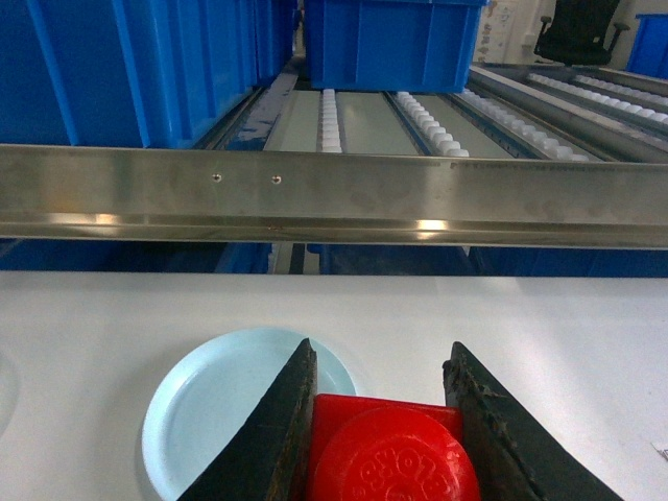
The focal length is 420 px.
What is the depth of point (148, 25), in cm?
32.8
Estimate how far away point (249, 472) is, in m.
0.06
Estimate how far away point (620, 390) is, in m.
0.42
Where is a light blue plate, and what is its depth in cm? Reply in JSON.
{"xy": [212, 390], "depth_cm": 38.3}
